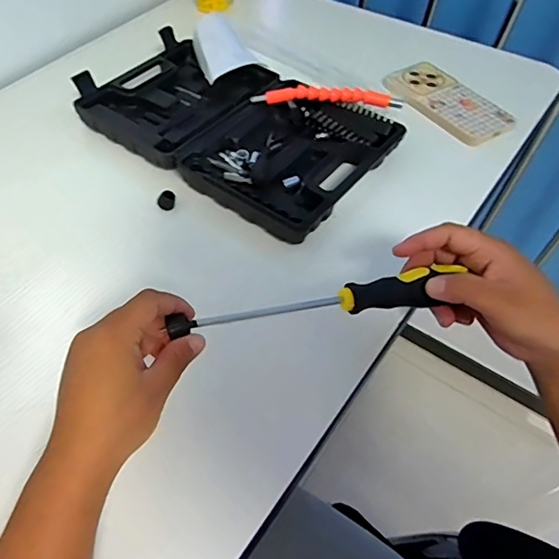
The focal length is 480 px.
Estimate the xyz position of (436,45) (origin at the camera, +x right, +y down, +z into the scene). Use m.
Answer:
(0.241, -0.369, 0.793)

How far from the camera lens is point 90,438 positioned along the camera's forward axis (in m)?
0.26

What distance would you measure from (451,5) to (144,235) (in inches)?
27.64

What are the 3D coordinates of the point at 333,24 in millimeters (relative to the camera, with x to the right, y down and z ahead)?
(94, -463, 891)

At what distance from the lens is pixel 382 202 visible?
694 mm

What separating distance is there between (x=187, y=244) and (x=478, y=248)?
10.44 inches

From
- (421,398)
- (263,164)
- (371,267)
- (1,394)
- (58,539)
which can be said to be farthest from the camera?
(421,398)

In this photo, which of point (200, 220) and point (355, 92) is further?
point (355, 92)

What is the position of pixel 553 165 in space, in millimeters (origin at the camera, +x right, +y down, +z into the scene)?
(677, -287, 1311)

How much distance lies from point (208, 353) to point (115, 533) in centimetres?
15.7

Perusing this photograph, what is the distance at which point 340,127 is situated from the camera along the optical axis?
0.56 metres

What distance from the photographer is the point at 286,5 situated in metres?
0.92

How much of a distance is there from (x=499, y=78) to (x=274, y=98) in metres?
0.41

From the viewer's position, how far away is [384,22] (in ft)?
2.69

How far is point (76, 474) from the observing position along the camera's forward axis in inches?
9.76

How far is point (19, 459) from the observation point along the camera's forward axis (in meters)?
0.35

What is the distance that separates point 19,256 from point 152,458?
0.791ft

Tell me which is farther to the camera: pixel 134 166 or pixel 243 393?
pixel 134 166

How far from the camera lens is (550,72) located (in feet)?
2.38

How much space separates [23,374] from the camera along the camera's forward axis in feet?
1.27

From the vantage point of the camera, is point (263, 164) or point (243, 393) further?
point (263, 164)

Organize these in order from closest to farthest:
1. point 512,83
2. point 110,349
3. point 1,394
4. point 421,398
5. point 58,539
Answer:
point 58,539
point 110,349
point 1,394
point 512,83
point 421,398

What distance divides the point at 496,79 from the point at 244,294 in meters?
0.58
